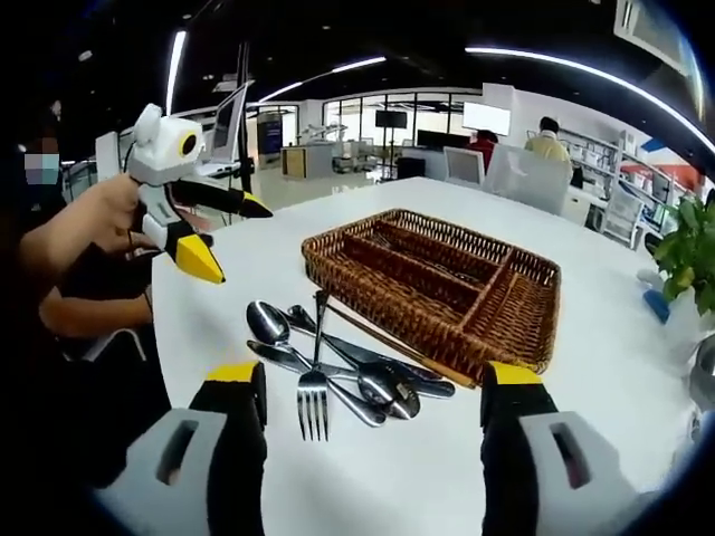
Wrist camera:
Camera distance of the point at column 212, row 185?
22.2 cm.

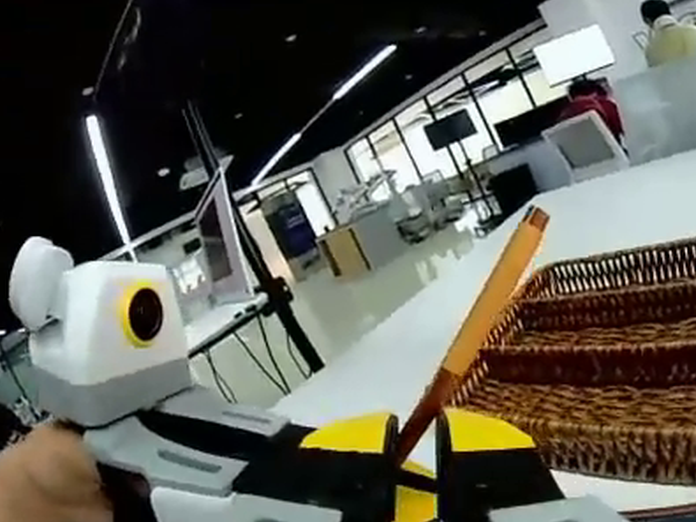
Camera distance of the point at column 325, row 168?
603.9 cm.

